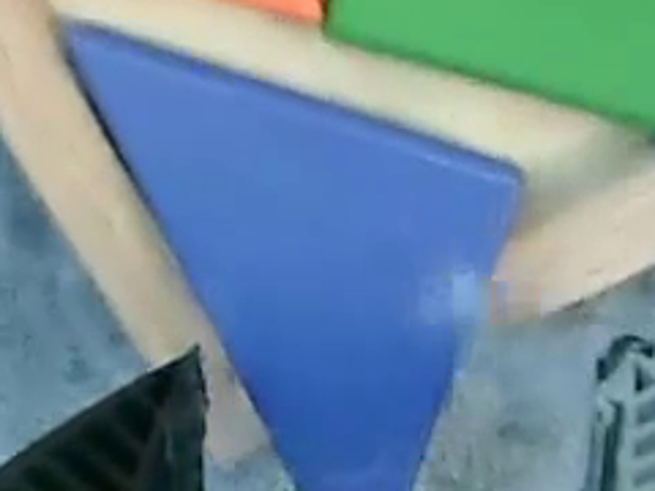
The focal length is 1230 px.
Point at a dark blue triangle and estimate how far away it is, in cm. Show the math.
Position in the image: (337, 233)
Edge pixels: (209, 316), (501, 162)
Apparent size = √((501 - 209)² + (316 - 162)²) = 330 px
Actual size ≈ 3.4 cm
Distance = focal length · actual size / apparent size = 1230 · 3.4 / 330 = 12.7 cm
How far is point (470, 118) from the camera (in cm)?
12.9
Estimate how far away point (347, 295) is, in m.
0.127
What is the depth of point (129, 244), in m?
0.128
